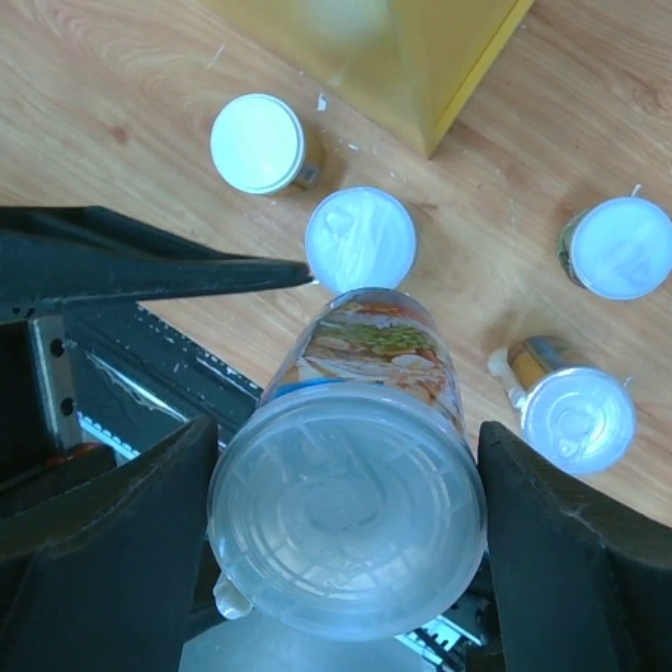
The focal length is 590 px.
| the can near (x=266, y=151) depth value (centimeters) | 40.5 |
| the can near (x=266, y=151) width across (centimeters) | 8.0 |
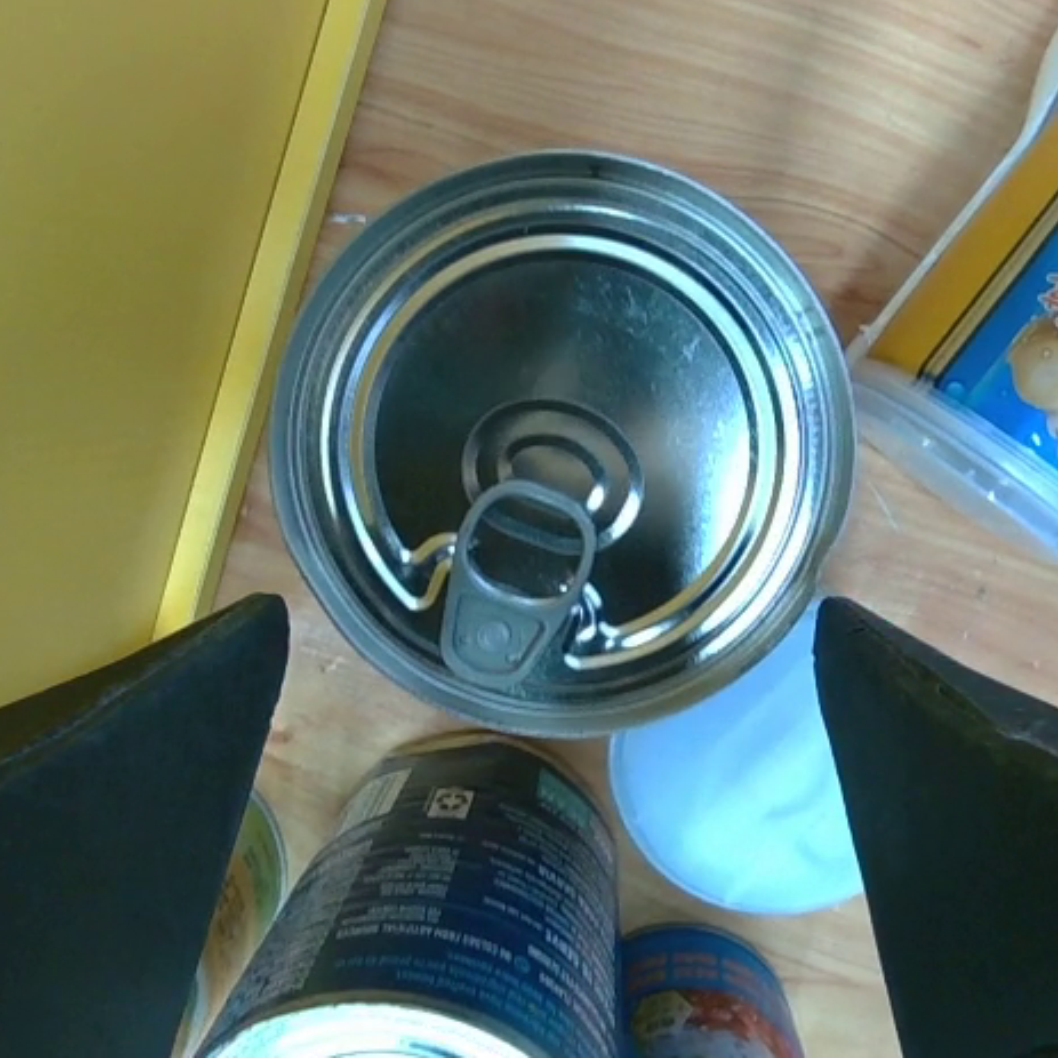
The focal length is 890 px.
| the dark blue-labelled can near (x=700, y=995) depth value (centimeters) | 23.0 |
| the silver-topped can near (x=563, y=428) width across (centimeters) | 8.5 |
